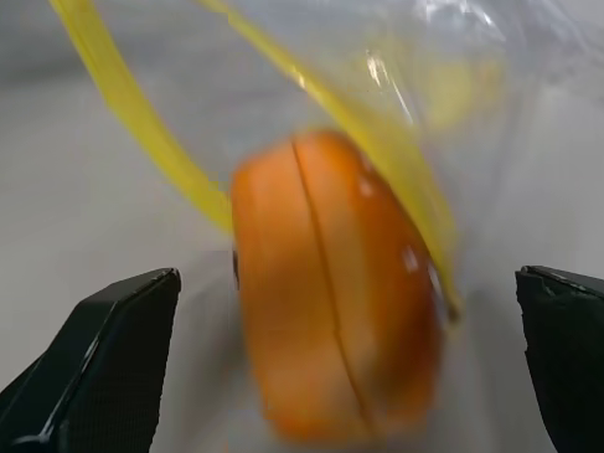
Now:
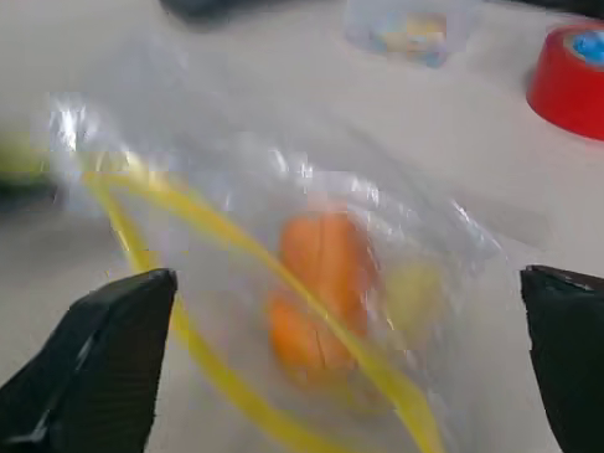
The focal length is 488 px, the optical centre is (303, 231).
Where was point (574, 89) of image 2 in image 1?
out of view
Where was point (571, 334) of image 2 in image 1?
on the gripper
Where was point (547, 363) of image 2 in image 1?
on the gripper
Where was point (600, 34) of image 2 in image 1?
out of view
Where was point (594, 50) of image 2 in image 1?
out of view
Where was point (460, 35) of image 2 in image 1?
out of view
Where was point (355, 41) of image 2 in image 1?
out of view
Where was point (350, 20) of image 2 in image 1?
out of view
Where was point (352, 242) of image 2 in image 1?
moved
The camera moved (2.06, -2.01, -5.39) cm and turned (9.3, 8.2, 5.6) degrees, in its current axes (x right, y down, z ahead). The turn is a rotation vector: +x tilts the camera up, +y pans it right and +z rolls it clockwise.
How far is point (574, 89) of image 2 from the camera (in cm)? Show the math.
In image 1: out of view, so can't triangulate
Estimated depth ≈ 32.1 cm
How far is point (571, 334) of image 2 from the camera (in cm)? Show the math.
In image 1: it moves with the camera, so can't triangulate
Estimated depth ≈ 7.8 cm
